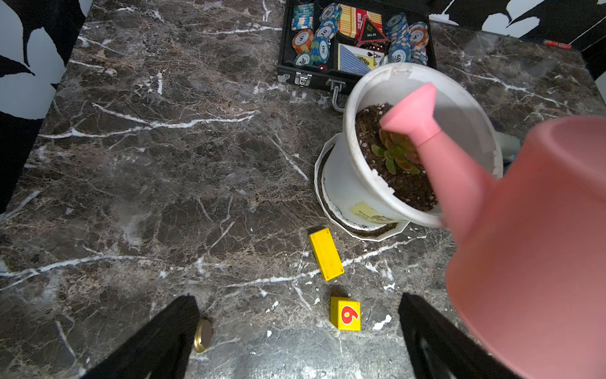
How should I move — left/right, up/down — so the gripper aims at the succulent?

0.113m to the right and 0.010m up should do it.

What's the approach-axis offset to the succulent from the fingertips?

0.163m from the fingertips.

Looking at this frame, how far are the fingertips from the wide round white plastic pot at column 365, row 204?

Approximately 0.160m.

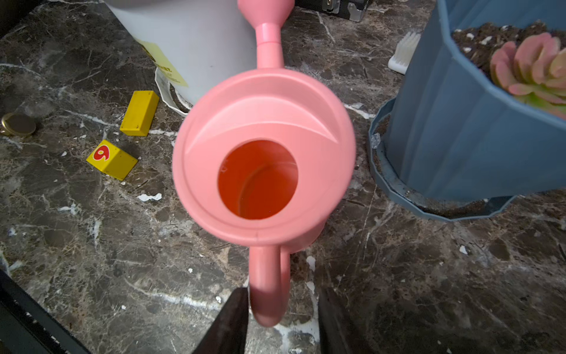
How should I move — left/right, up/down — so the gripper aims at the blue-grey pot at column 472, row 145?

0.104m to the right and 0.056m up should do it.

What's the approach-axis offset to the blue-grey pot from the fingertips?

0.044m from the fingertips.

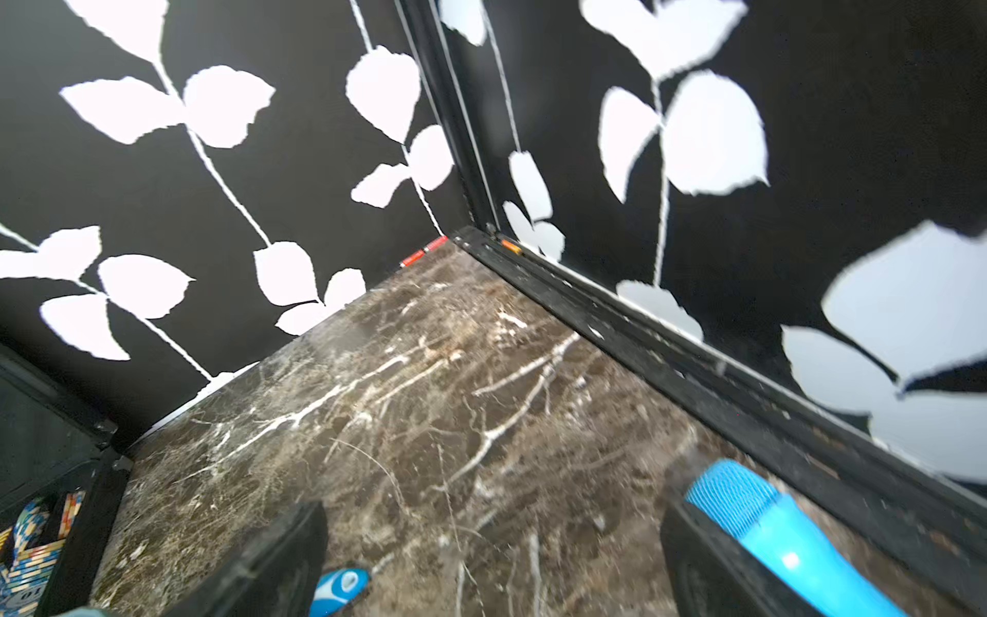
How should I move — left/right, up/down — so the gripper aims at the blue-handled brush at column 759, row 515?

0.129m to the right and 0.065m down should do it.

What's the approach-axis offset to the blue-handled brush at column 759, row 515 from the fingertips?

0.047m from the fingertips.

